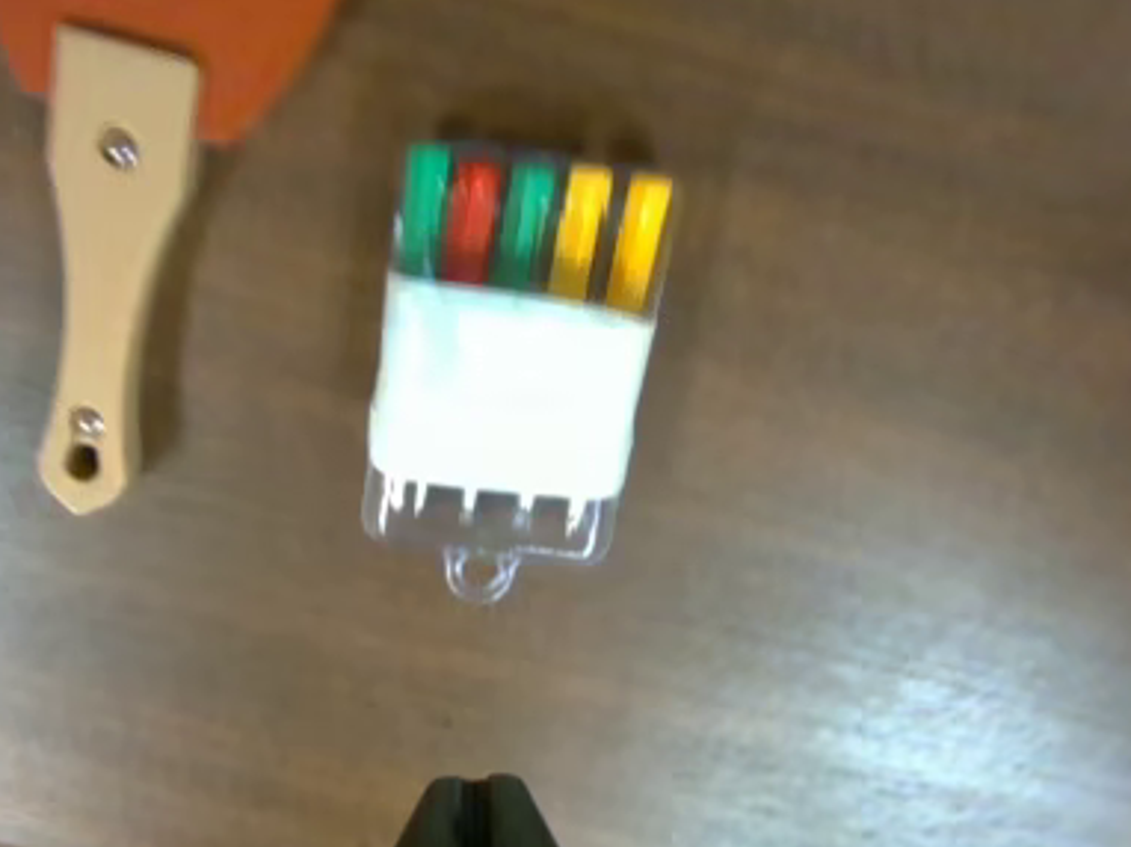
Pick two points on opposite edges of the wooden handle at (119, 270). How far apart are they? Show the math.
Real size: about 12.1 cm
Edges: (113, 499), (125, 44)
Apparent size = sqrt((125 - 113)^2 + (499 - 44)^2) = 455 px
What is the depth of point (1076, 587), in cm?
30.4
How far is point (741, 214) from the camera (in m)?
0.259
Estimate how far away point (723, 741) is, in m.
0.328
